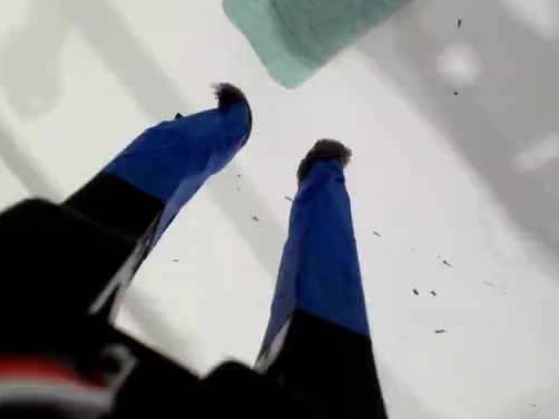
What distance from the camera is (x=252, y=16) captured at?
220 mm

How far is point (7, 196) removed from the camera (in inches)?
15.64

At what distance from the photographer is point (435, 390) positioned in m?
0.29

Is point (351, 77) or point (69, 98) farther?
point (69, 98)

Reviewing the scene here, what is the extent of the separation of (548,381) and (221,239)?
18.0 cm

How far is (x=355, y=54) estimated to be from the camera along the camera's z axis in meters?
0.21

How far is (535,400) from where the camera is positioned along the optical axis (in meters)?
0.26

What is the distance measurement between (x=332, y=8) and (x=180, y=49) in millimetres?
80

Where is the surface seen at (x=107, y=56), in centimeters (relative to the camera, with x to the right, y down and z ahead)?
(-8.5, -7.6, 27.3)

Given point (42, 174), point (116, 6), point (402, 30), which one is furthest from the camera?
point (42, 174)

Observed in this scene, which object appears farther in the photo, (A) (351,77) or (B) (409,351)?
(B) (409,351)

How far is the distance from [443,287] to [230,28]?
0.499 ft

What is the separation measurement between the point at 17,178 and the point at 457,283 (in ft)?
0.97

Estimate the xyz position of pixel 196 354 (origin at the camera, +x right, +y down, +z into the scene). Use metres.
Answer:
(-0.059, 0.104, 0.396)

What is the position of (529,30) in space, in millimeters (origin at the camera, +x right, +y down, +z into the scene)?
(81, -58, 173)

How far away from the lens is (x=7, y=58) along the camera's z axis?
31.2 centimetres

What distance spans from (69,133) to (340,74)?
0.18m

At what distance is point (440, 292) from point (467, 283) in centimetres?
1.5

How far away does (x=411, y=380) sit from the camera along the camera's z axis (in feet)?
0.99

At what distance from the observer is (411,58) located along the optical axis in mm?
198

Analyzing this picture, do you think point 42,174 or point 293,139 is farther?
point 42,174

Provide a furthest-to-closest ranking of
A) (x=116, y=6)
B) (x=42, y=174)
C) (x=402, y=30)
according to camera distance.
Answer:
(x=42, y=174) > (x=116, y=6) > (x=402, y=30)

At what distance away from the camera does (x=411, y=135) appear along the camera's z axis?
21.7 cm
